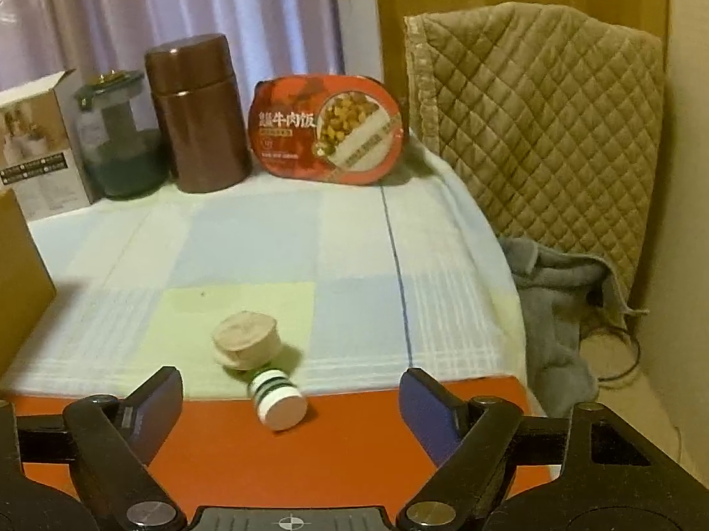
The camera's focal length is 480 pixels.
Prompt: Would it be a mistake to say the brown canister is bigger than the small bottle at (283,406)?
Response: no

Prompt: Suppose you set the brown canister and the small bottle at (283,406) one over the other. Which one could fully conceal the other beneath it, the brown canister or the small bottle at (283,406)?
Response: the brown canister

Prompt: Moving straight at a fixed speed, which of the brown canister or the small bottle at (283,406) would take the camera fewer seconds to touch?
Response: the small bottle

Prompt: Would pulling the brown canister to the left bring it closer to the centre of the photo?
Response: no

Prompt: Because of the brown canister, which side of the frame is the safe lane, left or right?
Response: right

